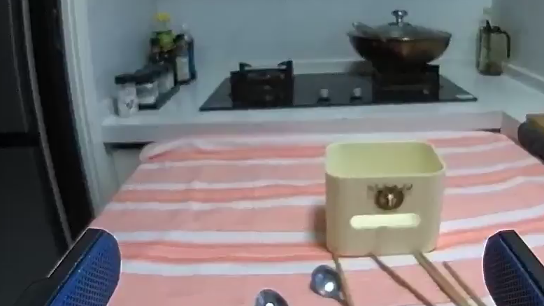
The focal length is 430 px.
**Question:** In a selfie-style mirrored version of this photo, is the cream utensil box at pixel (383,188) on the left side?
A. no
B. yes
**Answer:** B.

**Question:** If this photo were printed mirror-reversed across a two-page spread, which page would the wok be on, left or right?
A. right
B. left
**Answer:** B.

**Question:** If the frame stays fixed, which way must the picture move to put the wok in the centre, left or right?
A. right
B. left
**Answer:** B.

